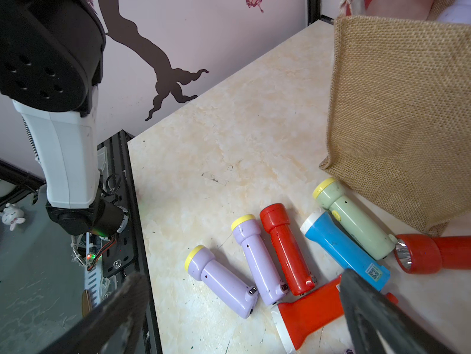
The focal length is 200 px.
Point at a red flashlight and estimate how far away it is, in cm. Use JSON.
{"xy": [275, 219], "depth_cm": 31.1}
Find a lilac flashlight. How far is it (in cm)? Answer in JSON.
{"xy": [239, 295], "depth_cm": 28.0}
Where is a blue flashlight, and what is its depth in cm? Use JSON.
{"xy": [320, 229], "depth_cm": 28.5}
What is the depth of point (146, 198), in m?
0.465
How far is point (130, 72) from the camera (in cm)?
54.8
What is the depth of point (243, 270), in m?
0.329
